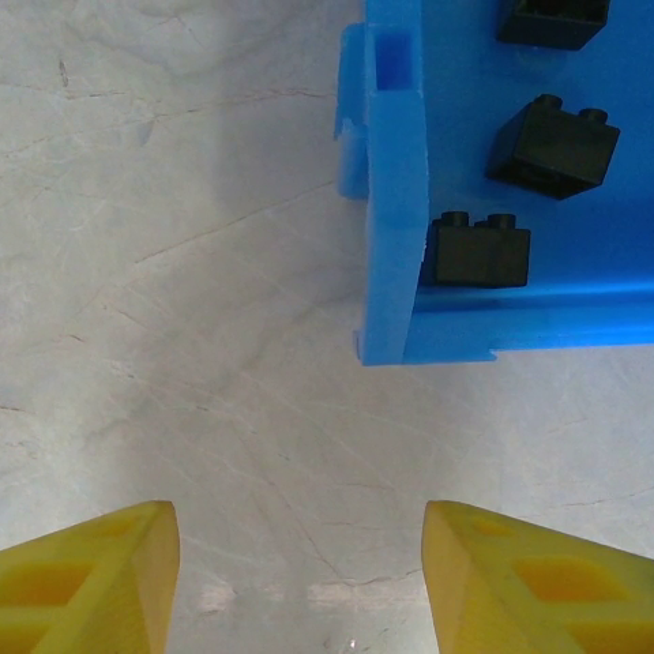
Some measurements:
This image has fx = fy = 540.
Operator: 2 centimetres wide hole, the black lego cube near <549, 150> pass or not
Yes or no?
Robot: no
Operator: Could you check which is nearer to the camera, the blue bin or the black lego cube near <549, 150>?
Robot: the black lego cube
